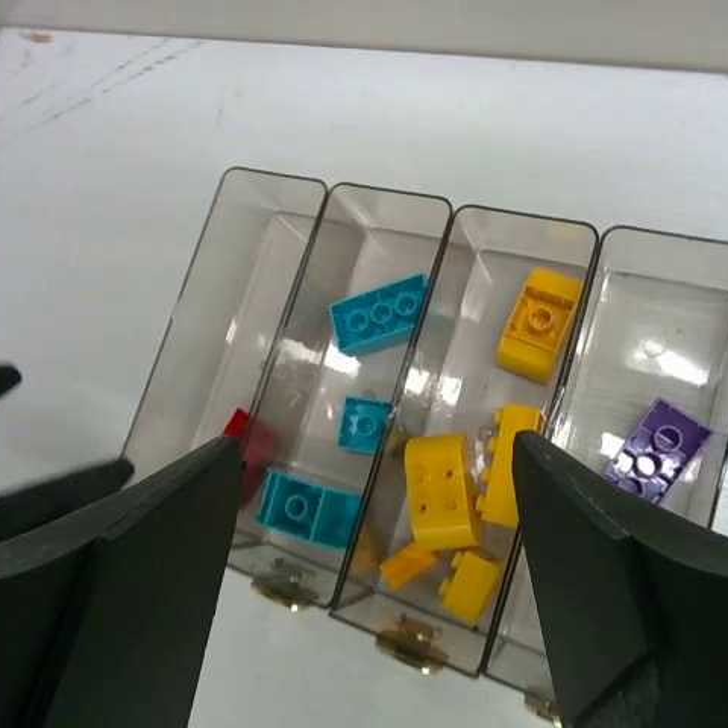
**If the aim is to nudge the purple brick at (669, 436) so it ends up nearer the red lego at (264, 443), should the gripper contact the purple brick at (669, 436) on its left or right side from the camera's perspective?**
right

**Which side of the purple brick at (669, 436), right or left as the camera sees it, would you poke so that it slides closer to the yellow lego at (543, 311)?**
right

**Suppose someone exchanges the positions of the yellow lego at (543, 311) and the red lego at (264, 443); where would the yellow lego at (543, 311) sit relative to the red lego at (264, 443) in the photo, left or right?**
left

